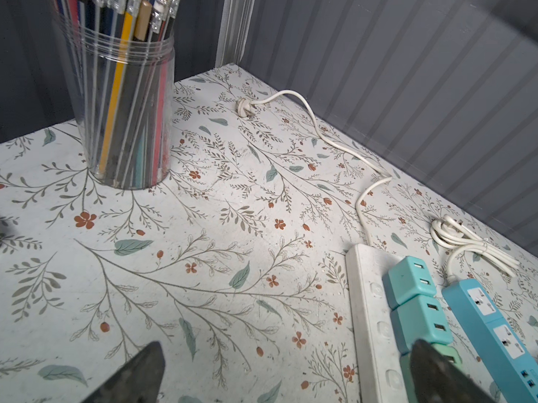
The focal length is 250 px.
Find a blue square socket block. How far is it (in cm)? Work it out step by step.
Position in the image: (407, 280)
Edge pixels: (384, 287), (429, 273)
Size in the image = sqrt((429 - 384)**2 + (287 - 273)**2) = 47 px
Physical size ~ 4.9 cm
Distance from the camera = focal length * physical size / size in the image = 250 * 4.9 / 47 = 26.1 cm
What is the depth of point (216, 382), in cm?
20.3
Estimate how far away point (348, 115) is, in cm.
59.0
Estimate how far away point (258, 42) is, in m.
0.58
